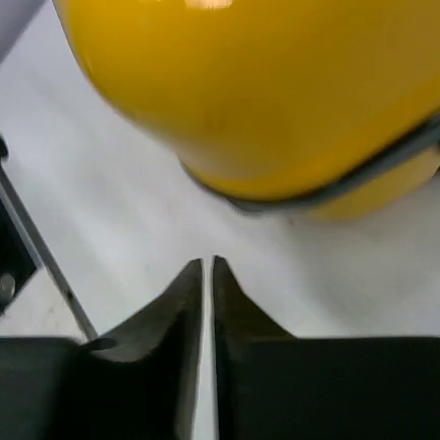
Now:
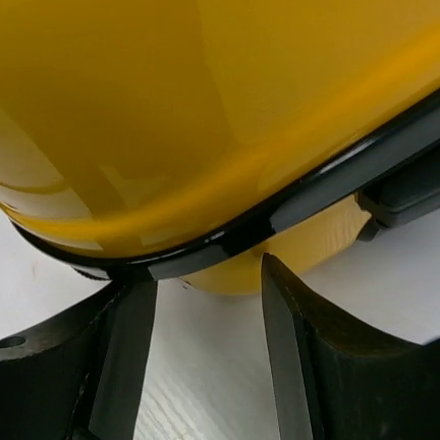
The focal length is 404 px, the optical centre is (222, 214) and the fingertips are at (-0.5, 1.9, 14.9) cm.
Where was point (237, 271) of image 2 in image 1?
[340, 207]
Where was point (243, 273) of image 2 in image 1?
[345, 207]
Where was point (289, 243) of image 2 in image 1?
[379, 185]
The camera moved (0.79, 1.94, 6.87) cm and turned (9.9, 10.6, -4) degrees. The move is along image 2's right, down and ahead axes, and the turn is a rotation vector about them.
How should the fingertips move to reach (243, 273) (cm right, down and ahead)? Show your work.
Same point in image 1: (345, 207)
Lens distortion: too large to triangulate
Depth ≈ 16.5 cm
Right of the camera = (x − centre x) × depth / focal length = (243 − 222) × 16.5 / 404 = 0.9 cm
Down from the camera = (y − centre y) × depth / focal length = (273 − 214) × 16.5 / 404 = 2.4 cm
Offset = (right, down, depth) − fingertips = (0.9, 2.4, 16.5) − (-0.5, 1.9, 14.9) = (1.4, 0.5, 1.6) cm
If I closed now, would that point be between the fingertips? maybe
